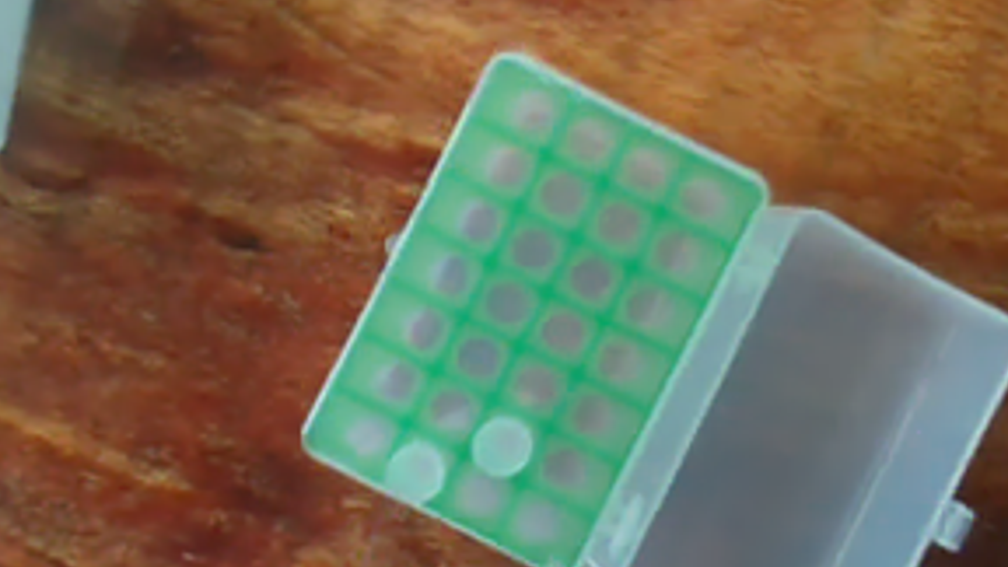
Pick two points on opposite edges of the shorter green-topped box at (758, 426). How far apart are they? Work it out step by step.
True size ≈ 18.9 cm
Edges: (396, 245), (959, 527)
Size in the image = √((959 - 396)² + (527 - 245)²) = 630 px
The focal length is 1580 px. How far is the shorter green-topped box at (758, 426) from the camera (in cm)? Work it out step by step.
Distance from the camera = focal length · true size / size in the image = 1580 · 18.9 / 630 = 47.4 cm
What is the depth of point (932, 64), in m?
0.566
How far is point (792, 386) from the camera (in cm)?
53.9
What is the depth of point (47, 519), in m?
0.572
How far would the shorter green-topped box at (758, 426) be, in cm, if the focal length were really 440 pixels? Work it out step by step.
Distance from the camera = focal length · true size / size in the image = 440 · 18.9 / 630 = 13.2 cm
